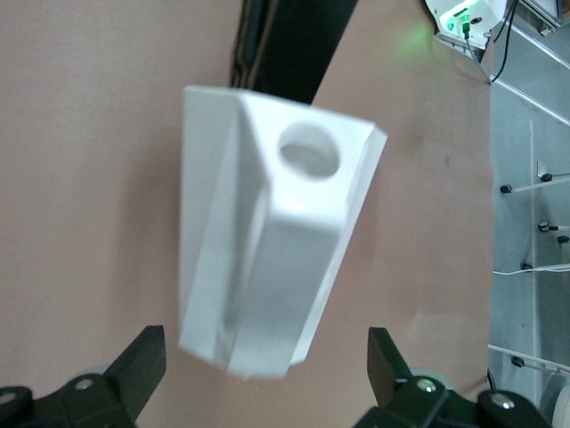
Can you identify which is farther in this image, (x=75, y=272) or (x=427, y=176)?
(x=427, y=176)

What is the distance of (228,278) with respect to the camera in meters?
0.207

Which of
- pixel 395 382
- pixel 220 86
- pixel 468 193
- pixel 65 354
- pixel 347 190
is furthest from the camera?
pixel 468 193

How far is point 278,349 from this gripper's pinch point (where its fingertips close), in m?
0.044

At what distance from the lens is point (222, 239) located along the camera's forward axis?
20.3 cm

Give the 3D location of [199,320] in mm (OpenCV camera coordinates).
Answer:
(-60, 69, 232)

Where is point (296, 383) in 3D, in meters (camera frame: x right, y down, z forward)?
(0.012, 0.247, 0.513)

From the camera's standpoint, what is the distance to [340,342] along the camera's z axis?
557mm

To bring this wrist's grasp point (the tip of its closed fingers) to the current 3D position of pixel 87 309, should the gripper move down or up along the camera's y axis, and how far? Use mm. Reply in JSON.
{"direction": "down", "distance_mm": 45}

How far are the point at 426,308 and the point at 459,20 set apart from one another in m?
0.621

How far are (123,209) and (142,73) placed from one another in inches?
7.19

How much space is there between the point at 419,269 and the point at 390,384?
584mm

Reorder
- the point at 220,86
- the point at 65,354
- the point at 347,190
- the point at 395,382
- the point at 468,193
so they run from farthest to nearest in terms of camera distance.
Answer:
the point at 468,193, the point at 220,86, the point at 65,354, the point at 347,190, the point at 395,382

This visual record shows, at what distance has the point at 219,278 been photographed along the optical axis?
0.695 feet

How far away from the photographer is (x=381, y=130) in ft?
2.125

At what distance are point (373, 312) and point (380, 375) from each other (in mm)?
490

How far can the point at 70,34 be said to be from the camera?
0.419 m

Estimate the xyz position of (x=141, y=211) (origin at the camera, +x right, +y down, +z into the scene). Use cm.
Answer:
(-18.6, -0.8, 43.6)

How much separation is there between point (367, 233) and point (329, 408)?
290 millimetres

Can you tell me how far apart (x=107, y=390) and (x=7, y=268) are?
0.362 m

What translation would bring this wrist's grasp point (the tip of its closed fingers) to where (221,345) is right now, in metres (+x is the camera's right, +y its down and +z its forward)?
(-0.032, 0.019, 0.055)

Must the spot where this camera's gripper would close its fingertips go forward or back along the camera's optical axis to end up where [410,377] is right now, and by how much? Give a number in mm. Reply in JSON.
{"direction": "back", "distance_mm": 50}

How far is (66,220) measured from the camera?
0.397 m

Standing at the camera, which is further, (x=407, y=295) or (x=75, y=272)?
(x=407, y=295)

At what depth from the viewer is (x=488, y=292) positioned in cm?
75.5

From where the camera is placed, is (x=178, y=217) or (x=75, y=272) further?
(x=178, y=217)

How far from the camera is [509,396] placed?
0.319 feet
